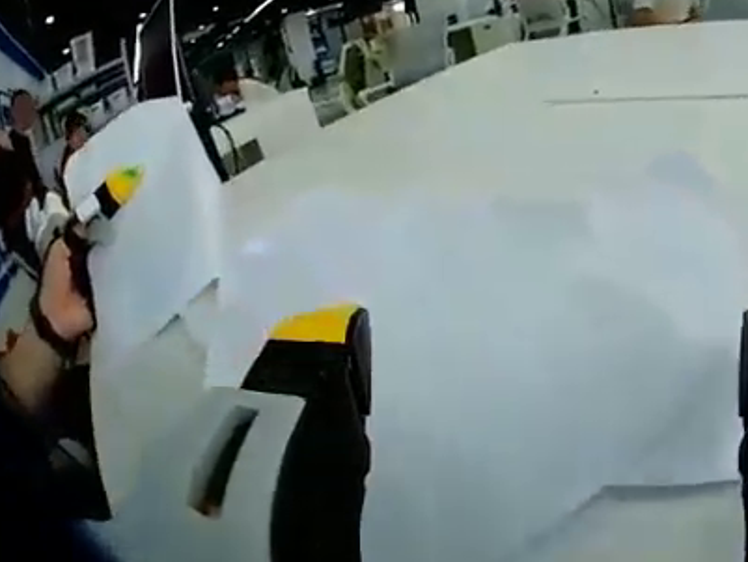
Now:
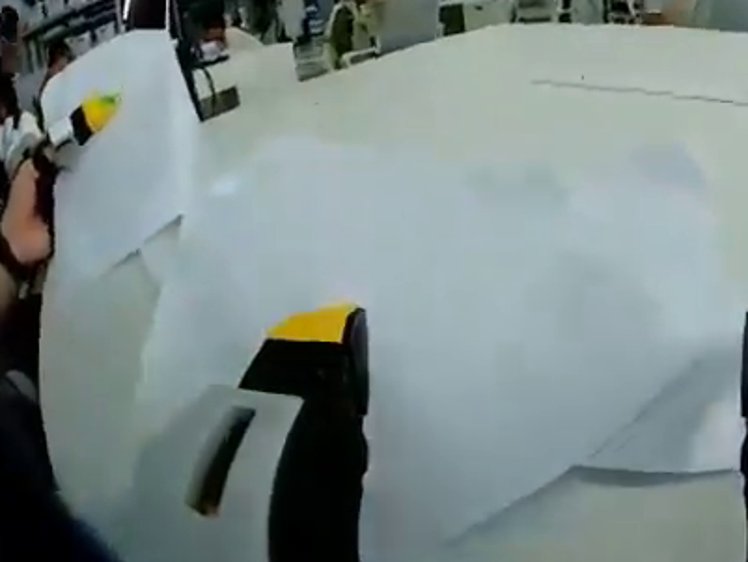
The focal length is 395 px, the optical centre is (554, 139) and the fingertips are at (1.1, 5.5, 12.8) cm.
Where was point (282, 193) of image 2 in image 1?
[310, 248]
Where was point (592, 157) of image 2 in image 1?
[607, 175]
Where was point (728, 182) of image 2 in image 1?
[744, 182]
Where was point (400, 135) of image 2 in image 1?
[419, 175]
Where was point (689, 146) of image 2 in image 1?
[700, 148]
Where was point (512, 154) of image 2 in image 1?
[528, 182]
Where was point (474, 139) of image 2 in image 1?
[491, 171]
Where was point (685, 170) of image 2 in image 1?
[701, 176]
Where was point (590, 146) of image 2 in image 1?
[605, 164]
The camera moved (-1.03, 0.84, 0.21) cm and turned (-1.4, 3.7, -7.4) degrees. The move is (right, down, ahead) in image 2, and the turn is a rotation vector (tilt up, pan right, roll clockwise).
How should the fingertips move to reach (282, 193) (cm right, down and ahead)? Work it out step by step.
Same point in image 1: (310, 248)
Lens distortion: too large to triangulate
Estimated depth: about 23.8 cm
Right of the camera: about -20.0 cm
Down from the camera: about 4.0 cm
Offset = (right, down, depth) - fingertips = (-20.0, 4.0, 23.8) - (1.1, 5.5, 12.8) = (-21.1, -1.5, 11.0) cm
Between the fingers? no
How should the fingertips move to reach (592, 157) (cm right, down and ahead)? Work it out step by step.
Same point in image 1: (607, 175)
Lens distortion: small
Corrected for the turn = (607, 175) rotated by (1.4, -3.7, 7.4) degrees = (577, 170)
Disparity in x = 577 - 592 = -15 px
Pixels from centre = 577 - 554 = 23 px
Depth = (focal length * move right - pixels from centre * move ahead) / disparity = (395 * (-1.03) - 23 * 0.21) / (-15) = (-406.85 - 4.83) / (-15) = -411.68 / (-15) = 27.4 cm
Right of the camera = (x - centre x) * depth / focal length = (592 - 554) * 27.4 / 395 = 2.6 cm
Down from the camera = (y - centre y) * depth / focal length = (157 - 139) * 27.4 / 395 = 1.2 cm
Offset = (right, down, depth) - fingertips = (2.6, 1.2, 27.4) - (1.1, 5.5, 12.8) = (1.5, -4.3, 14.6) cm
Between the fingers? no
